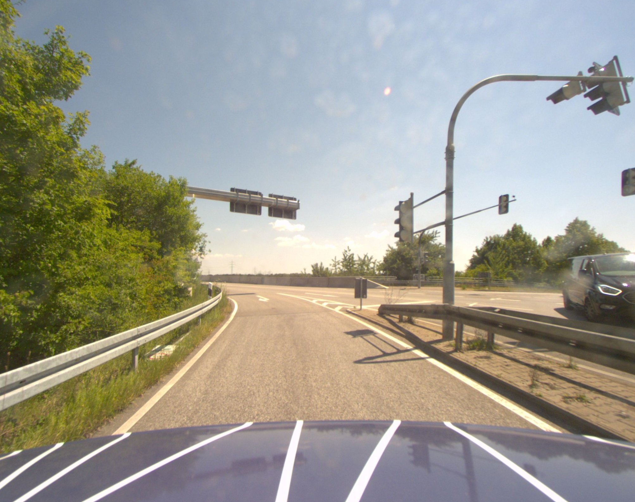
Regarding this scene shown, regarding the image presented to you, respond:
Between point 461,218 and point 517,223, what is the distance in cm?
2144

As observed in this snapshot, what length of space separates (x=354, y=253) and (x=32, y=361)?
112 feet

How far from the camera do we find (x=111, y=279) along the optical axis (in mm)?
6087

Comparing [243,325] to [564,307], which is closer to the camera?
[243,325]

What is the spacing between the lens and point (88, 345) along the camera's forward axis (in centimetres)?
563

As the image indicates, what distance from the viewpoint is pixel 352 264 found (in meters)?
37.1

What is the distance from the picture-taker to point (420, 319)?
256 inches

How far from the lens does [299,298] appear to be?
19090 millimetres

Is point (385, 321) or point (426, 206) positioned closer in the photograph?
point (426, 206)

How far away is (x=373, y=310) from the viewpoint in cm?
1227

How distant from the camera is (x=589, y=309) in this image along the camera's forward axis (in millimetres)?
8584

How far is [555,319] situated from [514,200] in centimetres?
1356

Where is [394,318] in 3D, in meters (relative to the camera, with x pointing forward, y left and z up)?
(8.19, -2.16, -1.94)

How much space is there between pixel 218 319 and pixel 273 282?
103 ft

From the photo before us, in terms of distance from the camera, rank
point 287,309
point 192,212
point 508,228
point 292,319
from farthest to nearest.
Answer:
point 508,228, point 192,212, point 287,309, point 292,319

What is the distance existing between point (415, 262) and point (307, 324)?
27.0 m

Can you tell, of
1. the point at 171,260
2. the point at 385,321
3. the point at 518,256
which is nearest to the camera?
the point at 385,321

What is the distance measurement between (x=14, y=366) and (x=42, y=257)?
1539 millimetres

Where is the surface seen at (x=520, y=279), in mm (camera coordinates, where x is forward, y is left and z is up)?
(35696, -24044, -3540)

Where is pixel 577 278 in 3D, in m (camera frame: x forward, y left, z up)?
(9.28, -7.92, -0.90)

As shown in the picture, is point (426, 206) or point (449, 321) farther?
point (426, 206)

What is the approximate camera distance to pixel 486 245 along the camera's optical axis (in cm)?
3769

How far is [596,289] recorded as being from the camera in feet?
28.0
